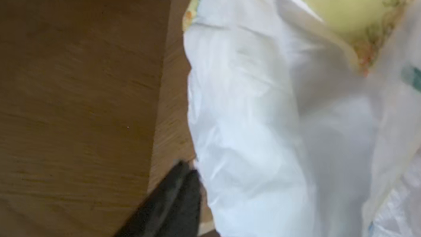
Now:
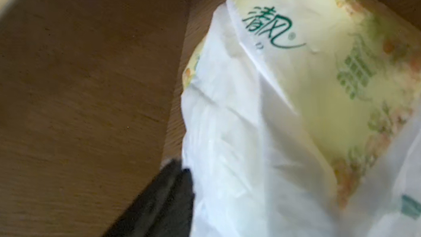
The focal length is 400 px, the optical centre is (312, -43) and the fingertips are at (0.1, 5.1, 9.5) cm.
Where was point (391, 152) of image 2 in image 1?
[406, 21]
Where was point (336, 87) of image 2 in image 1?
out of view
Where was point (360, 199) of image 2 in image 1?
[380, 68]
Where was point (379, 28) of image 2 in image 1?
out of view
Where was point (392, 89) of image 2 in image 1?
out of view
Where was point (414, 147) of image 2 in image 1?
out of view
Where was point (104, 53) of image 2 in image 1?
[92, 21]
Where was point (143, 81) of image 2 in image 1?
[133, 49]
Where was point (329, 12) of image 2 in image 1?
out of view
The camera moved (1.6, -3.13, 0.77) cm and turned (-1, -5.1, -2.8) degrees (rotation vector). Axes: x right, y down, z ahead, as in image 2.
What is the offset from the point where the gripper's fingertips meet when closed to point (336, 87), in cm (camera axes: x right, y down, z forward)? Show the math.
Same point in image 1: out of view, so can't triangulate
Estimated depth ≈ 11.9 cm
Right of the camera ≈ 0.7 cm
Down from the camera ≈ 3.6 cm
Offset = (right, down, depth) - fingertips = (0.7, 3.6, 11.9) - (0.1, 5.1, 9.5) = (0.6, -1.5, 2.4) cm
Would the fingertips close on that exact spot? no
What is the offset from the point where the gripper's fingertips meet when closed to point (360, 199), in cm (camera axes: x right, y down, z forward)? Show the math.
Same point in image 1: (380, 68)
Lens distortion: small
Corrected for the turn = (380, 68) rotated by (1, 5.1, 2.8) degrees = (411, 67)
Disparity in y = 67 - 199 = -132 px
Pixels from centre = 67 - (-43) = 110 px
Depth = (focal length * move down - pixels from centre * move ahead) / disparity = (400 * (-3.13) - 110 * 0.77) / (-132) = (-1252 - 84.7) / (-132) = -1336.7 / (-132) = 10.1 cm
Right of the camera ≈ 1.2 cm
Down from the camera ≈ 5.7 cm
Offset = (right, down, depth) - fingertips = (1.2, 5.7, 10.1) - (0.1, 5.1, 9.5) = (1.1, 0.6, 0.6) cm
Would the fingertips close on that exact spot? yes
